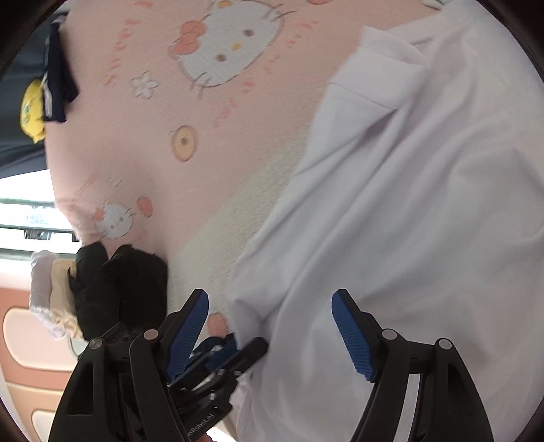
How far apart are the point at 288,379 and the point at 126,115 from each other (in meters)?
0.428

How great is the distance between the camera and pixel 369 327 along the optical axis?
7.6cm

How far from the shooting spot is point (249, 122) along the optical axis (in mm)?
197

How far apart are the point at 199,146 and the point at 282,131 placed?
15.4cm

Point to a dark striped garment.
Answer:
[58,85]

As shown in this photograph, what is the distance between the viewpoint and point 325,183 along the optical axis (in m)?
0.131

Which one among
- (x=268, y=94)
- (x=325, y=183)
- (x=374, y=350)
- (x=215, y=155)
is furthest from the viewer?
(x=215, y=155)

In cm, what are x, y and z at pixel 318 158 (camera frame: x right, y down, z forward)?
(3.2, -5.0, 13.2)

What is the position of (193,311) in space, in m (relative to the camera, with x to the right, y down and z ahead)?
(-0.037, 0.037, 0.091)

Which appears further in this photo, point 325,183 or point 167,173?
point 167,173

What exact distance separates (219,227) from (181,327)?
0.491 feet

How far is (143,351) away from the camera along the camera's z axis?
0.057 metres

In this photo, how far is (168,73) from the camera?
0.720 feet

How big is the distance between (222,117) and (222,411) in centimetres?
32.4

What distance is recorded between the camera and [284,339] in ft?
0.483

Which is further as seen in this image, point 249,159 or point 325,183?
point 249,159

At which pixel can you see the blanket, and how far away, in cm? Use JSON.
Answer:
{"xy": [204, 136], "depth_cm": 25.8}

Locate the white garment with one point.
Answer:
[391, 211]

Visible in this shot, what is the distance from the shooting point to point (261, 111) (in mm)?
184

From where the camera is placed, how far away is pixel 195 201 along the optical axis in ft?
0.874
